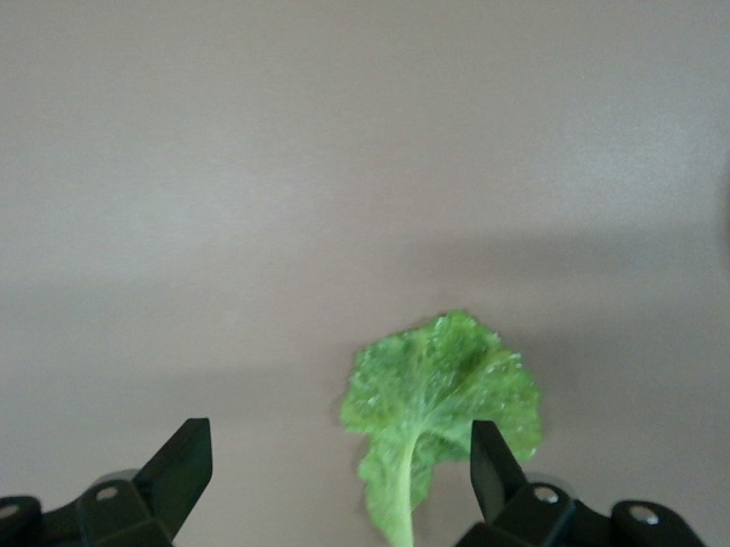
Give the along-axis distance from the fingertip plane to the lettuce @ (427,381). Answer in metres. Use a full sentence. Along the tool axis, the lettuce @ (427,381) sits beyond the tool tip by 0.139 metres.
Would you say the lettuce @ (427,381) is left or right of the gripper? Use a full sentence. To grasp the lettuce @ (427,381), the jaws have to slide right.
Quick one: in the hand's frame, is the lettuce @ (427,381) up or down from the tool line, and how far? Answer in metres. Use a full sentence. The gripper's vertical error to the lettuce @ (427,381), expressed in its own frame, is 0.021 metres down.
